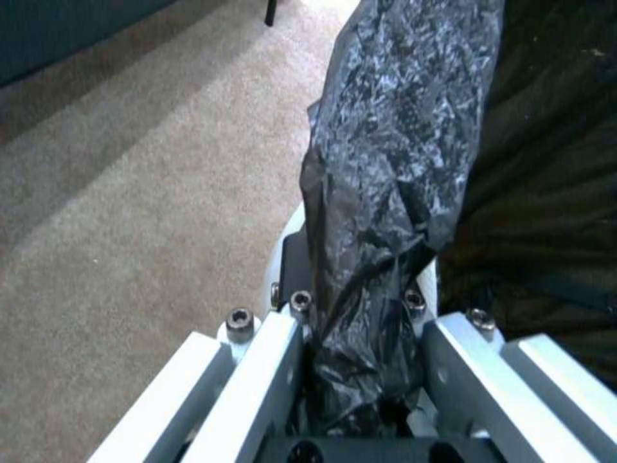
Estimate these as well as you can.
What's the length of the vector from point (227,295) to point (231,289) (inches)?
0.4 in.
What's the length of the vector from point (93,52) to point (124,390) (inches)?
20.4 in.
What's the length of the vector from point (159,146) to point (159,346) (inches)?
11.4 in.
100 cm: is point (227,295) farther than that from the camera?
No.
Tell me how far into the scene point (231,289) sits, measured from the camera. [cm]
50.8 cm.
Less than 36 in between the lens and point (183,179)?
Yes.
